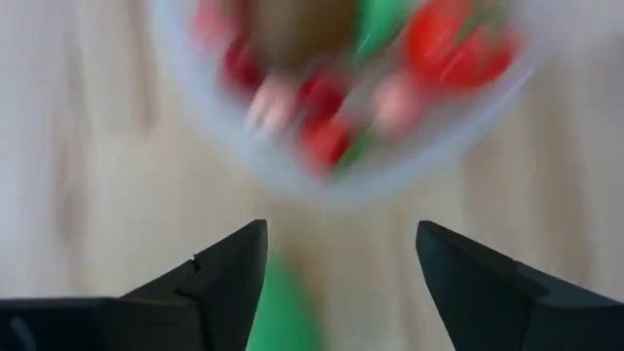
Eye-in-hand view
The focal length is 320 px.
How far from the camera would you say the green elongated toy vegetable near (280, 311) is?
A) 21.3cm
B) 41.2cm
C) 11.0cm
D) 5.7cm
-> A) 21.3cm
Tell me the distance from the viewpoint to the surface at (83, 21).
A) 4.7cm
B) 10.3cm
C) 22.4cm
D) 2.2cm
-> C) 22.4cm
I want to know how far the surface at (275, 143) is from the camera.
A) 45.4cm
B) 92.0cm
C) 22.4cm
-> C) 22.4cm
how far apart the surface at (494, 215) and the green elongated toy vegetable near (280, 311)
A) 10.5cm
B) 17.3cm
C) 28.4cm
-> B) 17.3cm
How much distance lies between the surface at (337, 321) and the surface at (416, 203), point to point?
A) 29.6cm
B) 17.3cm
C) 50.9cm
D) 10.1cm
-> D) 10.1cm
